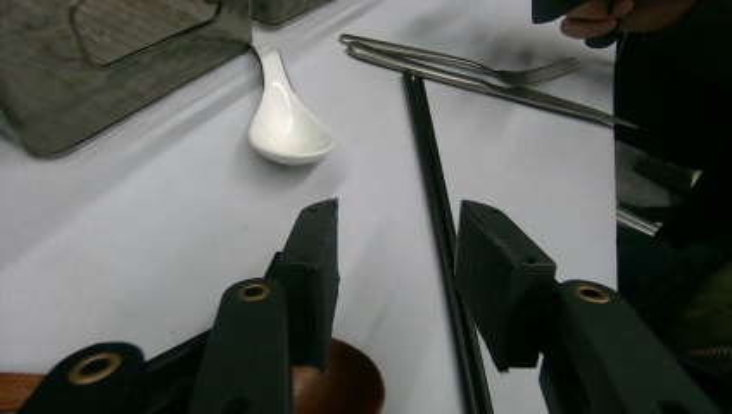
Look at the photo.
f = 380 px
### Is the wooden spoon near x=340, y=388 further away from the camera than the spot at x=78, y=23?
No

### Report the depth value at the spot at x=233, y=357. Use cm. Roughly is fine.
About 5 cm

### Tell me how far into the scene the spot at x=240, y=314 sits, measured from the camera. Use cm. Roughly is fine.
About 6 cm

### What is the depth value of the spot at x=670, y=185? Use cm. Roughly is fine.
About 131 cm

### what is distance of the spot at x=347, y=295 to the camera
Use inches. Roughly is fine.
About 6 in

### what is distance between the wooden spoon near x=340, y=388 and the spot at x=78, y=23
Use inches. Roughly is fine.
About 7 in

